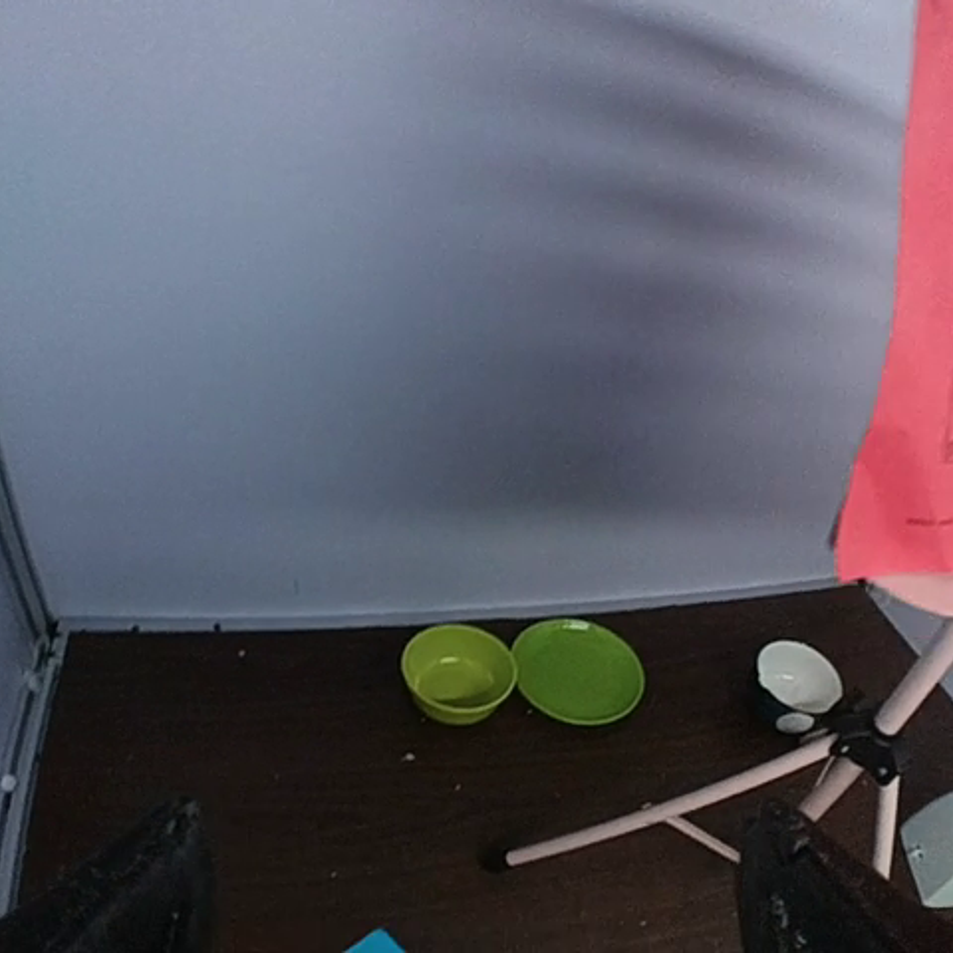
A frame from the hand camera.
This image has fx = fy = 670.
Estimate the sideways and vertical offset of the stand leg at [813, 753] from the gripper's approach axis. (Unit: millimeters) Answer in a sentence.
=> The in-plane displacement from the gripper axis to the stand leg at [813, 753] amounts to 222mm to the right and 223mm down.
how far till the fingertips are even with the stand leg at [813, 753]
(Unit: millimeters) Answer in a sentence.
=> In the gripper's forward direction, the gap from the tips to the stand leg at [813, 753] measures 215mm.
